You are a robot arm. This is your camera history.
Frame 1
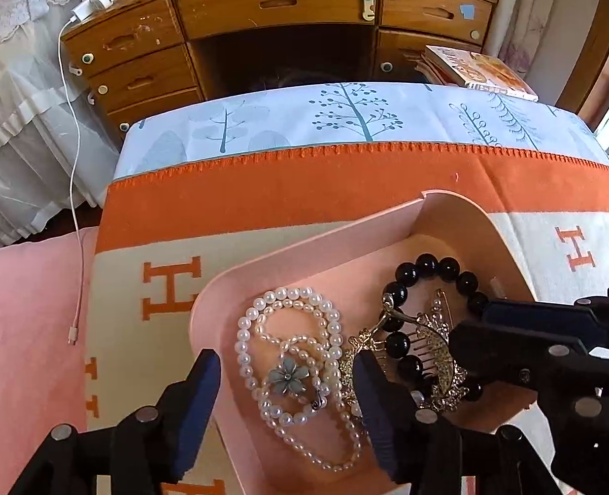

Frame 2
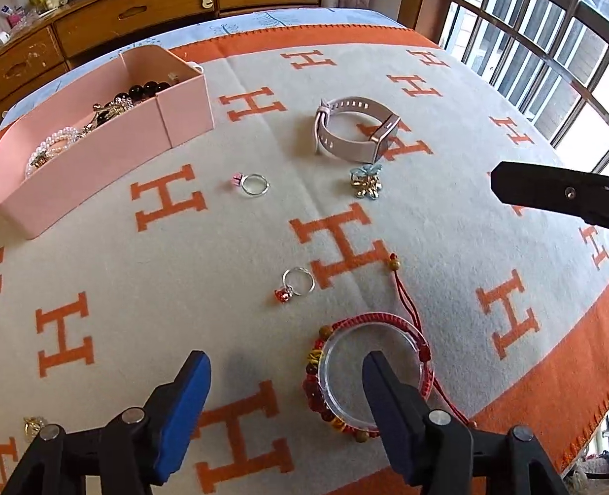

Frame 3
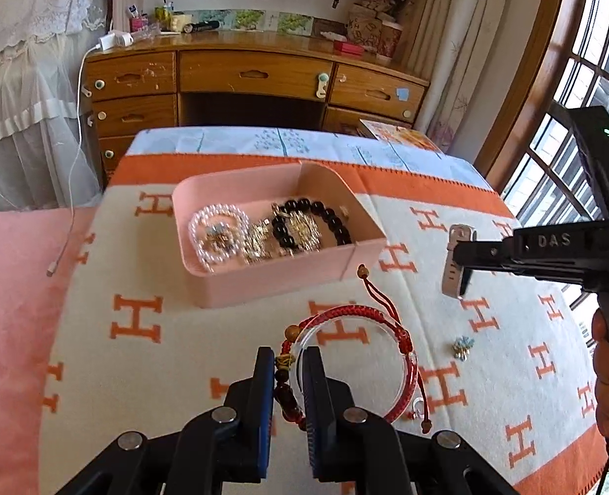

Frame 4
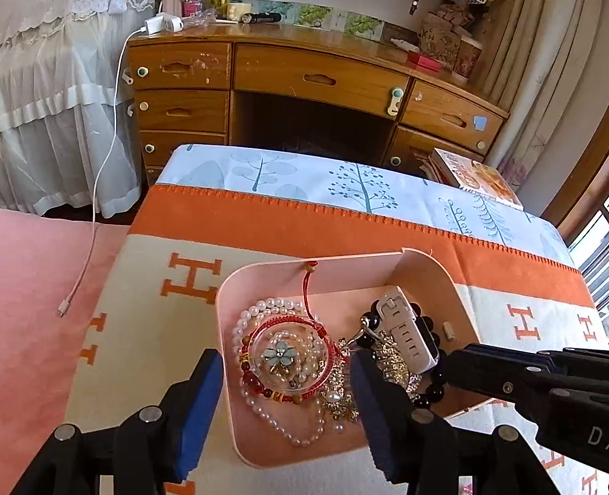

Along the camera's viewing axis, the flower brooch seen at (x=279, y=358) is 18.9 cm out.
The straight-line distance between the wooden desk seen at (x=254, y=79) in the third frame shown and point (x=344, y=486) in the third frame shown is 102.3 cm.
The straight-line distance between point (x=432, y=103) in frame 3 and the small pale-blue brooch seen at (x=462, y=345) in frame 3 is 97.5 cm.
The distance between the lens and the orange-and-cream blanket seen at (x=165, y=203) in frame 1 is 22.6 cm.
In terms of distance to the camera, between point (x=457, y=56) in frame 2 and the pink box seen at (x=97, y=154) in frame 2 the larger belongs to point (x=457, y=56) in frame 2.
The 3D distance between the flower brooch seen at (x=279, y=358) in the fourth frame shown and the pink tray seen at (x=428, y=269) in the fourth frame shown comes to 13.9 cm.
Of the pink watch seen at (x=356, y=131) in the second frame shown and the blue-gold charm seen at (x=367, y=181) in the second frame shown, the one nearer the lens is the blue-gold charm.
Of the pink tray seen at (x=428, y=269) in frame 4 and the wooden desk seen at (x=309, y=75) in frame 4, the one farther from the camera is the wooden desk.
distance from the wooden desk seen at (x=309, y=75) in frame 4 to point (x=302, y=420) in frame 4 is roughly 83.6 cm
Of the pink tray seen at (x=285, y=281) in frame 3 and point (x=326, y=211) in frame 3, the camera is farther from point (x=326, y=211) in frame 3.
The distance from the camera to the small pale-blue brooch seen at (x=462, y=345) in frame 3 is 25.3 cm.
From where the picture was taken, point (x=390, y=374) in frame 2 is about 9.1 cm away.
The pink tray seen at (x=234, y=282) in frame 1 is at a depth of 15.5 cm.
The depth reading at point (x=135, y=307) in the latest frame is 20.8 cm.
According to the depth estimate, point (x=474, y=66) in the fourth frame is 82.6 cm from the camera.
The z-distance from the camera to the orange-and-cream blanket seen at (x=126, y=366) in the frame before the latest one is 19.2 cm.
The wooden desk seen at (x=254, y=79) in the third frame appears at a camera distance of 87.1 cm.
